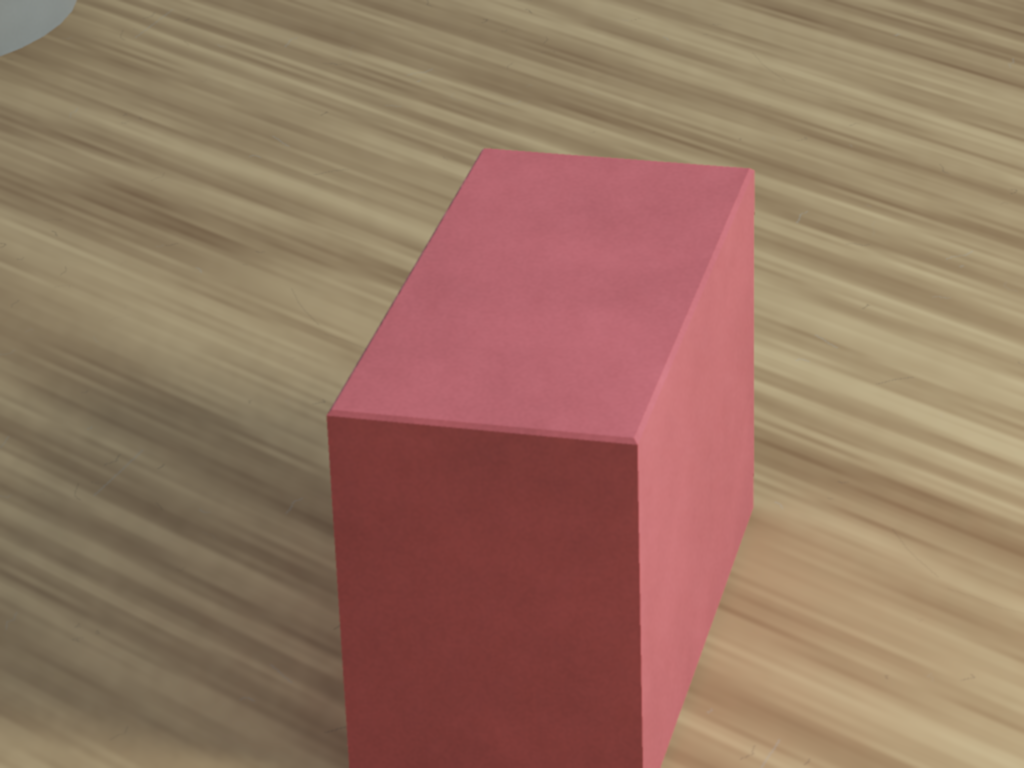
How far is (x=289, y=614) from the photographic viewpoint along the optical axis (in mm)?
701

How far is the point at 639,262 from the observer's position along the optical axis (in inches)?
25.91

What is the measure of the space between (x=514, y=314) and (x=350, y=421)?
0.148ft

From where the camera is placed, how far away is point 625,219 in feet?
2.211

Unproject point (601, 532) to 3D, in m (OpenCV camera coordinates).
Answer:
(0.015, 0.026, 0.610)

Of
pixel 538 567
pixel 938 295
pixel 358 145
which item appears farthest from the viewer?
pixel 358 145

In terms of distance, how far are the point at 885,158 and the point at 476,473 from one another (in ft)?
0.959

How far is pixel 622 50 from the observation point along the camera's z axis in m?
0.940

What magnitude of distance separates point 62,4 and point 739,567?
33.8 cm

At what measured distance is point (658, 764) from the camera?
2.123ft

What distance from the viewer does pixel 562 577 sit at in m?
0.617

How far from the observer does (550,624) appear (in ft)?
2.041

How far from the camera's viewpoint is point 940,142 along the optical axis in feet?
2.899

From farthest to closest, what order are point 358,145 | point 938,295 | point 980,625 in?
point 358,145 > point 938,295 > point 980,625

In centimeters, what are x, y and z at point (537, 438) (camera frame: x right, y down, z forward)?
(0.4, 0.9, 60.4)

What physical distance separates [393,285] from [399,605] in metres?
0.206

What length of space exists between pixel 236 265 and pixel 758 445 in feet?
0.490

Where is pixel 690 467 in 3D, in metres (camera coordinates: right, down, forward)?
(0.033, 0.015, 0.652)

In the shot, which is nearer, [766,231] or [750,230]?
[750,230]

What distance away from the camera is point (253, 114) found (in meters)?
0.912

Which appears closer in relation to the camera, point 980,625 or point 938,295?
point 980,625

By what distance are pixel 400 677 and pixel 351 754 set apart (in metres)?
0.021

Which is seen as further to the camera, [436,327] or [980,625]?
[980,625]
